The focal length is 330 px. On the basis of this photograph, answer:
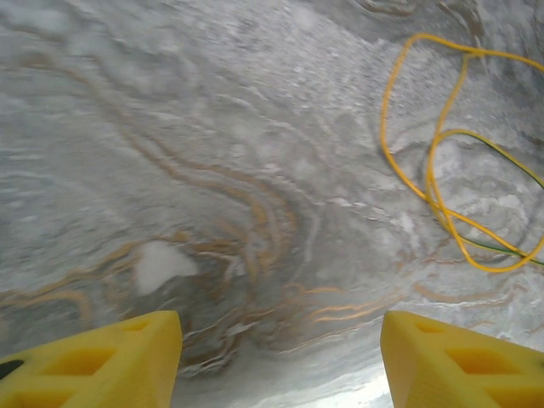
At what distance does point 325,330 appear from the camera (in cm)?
13.2

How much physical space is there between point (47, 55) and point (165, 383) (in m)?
0.126

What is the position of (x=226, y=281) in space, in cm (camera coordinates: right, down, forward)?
(-1.9, 2.9, 12.7)

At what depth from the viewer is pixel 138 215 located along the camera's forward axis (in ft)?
0.405

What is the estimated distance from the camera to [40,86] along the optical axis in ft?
0.406

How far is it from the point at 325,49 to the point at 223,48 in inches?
1.88

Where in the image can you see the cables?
(431,170)

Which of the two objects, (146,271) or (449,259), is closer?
(146,271)

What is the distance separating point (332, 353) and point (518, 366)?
0.256 feet

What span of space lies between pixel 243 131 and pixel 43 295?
94 mm

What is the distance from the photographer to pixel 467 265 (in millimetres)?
152

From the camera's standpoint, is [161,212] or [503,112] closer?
[161,212]

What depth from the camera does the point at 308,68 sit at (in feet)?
0.495

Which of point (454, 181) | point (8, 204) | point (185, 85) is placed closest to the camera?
point (8, 204)

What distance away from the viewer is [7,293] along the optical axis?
110mm

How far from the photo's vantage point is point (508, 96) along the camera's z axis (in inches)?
6.90

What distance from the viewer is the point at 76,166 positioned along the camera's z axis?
0.122m

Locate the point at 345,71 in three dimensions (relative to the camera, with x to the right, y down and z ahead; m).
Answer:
(0.032, -0.062, 0.155)
